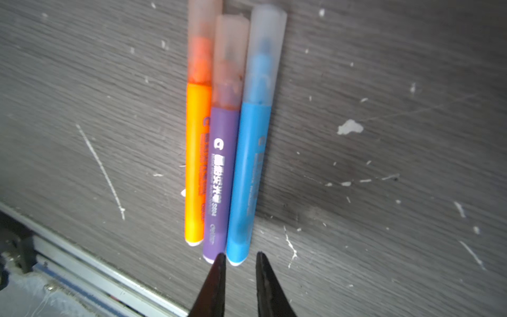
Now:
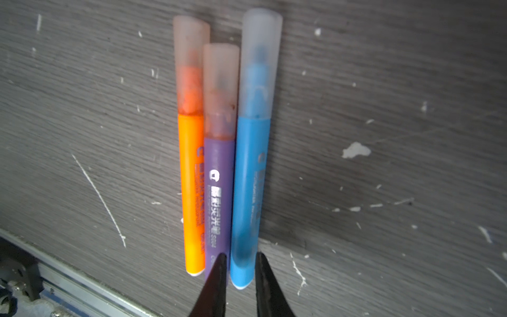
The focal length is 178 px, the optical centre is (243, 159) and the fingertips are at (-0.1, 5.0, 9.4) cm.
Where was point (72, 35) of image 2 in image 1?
[85, 3]
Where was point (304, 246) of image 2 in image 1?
[297, 220]
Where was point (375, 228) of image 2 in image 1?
[363, 203]
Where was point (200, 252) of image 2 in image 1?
[200, 222]
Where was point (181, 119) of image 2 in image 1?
[190, 87]
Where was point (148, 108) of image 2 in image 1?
[157, 80]
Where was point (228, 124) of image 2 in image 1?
[234, 95]
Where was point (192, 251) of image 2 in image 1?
[192, 220]
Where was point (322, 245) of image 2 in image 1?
[314, 219]
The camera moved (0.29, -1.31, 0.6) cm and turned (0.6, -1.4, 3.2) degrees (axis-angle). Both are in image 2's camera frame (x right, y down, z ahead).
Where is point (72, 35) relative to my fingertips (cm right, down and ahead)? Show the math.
Same point in image 1: (85, 3)
Lens distortion: small, but non-square pixels can throw off triangulation
Depth ~ 10.0 cm
Right of the camera ~ -9.6 cm
Down from the camera ~ -6.6 cm
Offset = (right, down, depth) - fingertips = (-9.6, -6.6, 10.0) - (-0.1, 5.0, 9.4) = (-9.5, -11.6, 0.6) cm
Would the fingertips close on that exact spot? no
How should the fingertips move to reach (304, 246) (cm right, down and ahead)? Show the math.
Same point in image 1: (297, 220)
Lens distortion: small
Without the rotation = (297, 220) rotated by (-0.6, 1.4, -3.2) degrees = (305, 219)
Parallax in y = 219 - 246 = -27 px
Pixels from centre = 219 - 159 = 60 px
Depth = (focal length * move down - pixels from centre * move ahead) / parallax = (178 * (-1.31) - 60 * 0.6) / (-27) = (-233.18 - 36) / (-27) = -269.18 / (-27) = 10.0 cm
Right of the camera ~ 3.4 cm
Down from the camera ~ 4.6 cm
Offset = (right, down, depth) - fingertips = (3.4, 4.6, 10.0) - (-0.1, 5.0, 9.4) = (3.5, -0.4, 0.6) cm
Would the fingertips close on that exact spot? maybe
